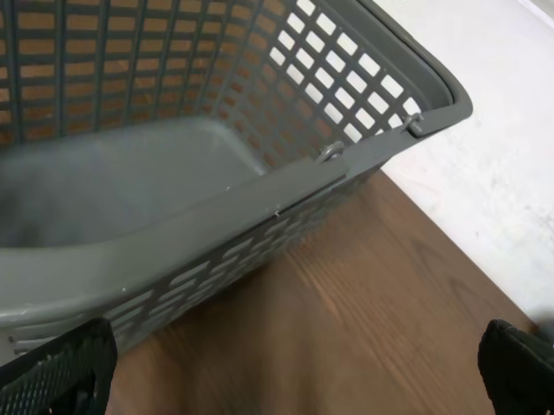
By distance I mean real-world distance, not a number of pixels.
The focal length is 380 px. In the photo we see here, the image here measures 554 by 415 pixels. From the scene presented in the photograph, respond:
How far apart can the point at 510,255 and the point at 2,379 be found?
2.431ft

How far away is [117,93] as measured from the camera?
41.8 centimetres

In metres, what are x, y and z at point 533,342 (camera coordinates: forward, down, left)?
(0.075, 0.029, -0.054)

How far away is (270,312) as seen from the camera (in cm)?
43.0

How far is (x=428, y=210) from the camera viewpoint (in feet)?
2.348

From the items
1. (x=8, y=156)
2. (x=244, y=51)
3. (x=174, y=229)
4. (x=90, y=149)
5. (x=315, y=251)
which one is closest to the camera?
(x=174, y=229)

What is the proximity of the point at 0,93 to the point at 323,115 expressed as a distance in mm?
311

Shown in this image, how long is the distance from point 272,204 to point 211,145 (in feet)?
1.273

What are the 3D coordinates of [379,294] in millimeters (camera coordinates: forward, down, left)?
(523, 123, -145)

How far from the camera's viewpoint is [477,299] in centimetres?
61.6

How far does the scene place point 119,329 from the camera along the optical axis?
216mm

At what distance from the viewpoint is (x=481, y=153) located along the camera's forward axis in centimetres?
62.4

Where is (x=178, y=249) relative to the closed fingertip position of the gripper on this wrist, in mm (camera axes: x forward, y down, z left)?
(26, -20, 36)

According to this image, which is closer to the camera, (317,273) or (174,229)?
(174,229)

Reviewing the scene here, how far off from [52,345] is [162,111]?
441 millimetres

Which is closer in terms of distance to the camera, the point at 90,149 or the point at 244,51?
the point at 90,149

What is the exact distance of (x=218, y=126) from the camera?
53.0 cm

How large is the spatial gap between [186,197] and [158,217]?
44 mm

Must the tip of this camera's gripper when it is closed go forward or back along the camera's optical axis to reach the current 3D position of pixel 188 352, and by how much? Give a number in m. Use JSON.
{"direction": "forward", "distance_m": 0.270}

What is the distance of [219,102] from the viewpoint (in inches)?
20.44

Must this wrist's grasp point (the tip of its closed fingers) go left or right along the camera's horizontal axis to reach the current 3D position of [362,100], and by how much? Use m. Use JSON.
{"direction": "right", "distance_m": 0.089}

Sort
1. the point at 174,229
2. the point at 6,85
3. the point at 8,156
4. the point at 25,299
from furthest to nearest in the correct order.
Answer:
the point at 8,156 > the point at 6,85 > the point at 174,229 > the point at 25,299

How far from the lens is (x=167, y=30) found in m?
0.400

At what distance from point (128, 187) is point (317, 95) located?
23.9cm

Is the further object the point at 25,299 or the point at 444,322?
the point at 444,322

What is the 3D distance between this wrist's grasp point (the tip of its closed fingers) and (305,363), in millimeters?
345

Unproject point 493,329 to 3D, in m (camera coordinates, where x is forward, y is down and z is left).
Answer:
(0.087, 0.029, -0.052)
